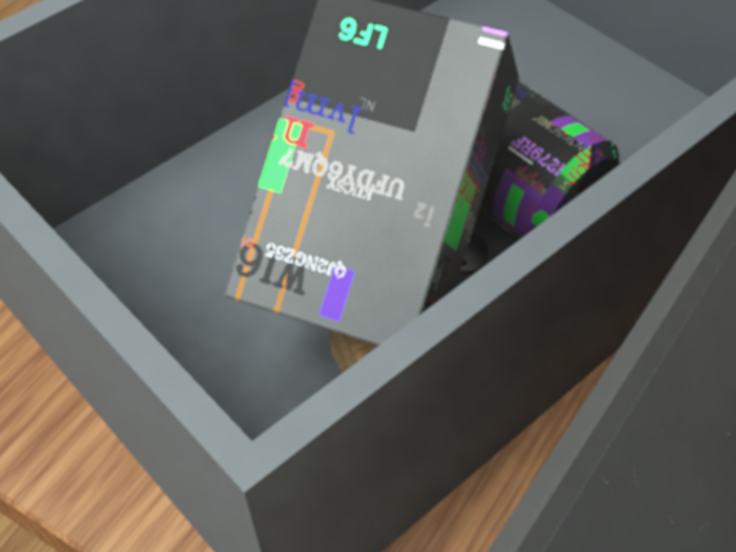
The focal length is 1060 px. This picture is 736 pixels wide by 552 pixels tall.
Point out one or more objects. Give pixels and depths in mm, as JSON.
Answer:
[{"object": "box", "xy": [375, 167], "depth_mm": 398}]

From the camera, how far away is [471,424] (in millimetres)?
421

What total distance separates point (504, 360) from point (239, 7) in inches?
10.01

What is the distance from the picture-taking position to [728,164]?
44.8 cm

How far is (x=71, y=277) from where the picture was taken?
1.244ft

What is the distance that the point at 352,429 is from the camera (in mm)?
349

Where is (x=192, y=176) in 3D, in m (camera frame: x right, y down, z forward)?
(-0.095, -0.054, 0.572)

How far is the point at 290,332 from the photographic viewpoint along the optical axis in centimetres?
50.5

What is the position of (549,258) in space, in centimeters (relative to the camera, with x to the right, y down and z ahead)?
(6.5, -0.6, 37.7)

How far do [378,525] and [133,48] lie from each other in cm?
26.1

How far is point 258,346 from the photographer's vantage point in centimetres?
50.0

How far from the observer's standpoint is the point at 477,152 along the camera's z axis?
40.6 centimetres

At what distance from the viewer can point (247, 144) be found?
1.922 ft
